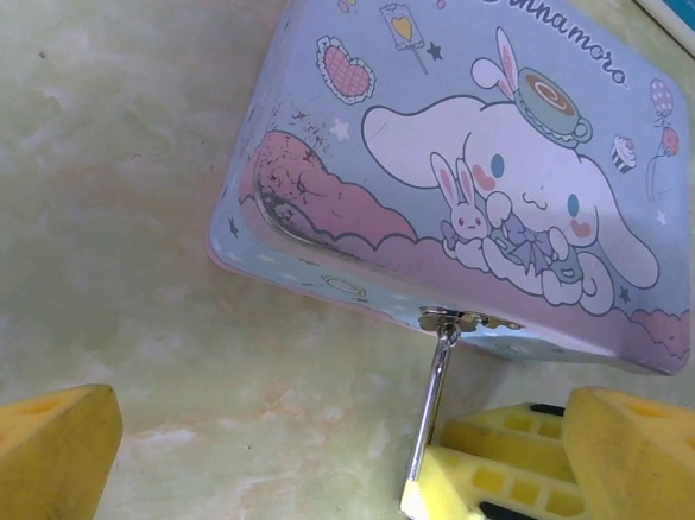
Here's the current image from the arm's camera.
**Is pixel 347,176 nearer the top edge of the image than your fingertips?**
yes

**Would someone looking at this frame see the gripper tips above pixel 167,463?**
yes

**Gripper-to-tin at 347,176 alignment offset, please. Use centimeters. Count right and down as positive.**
[+0.1, -2.7]

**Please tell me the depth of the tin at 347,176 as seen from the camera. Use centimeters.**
12.1

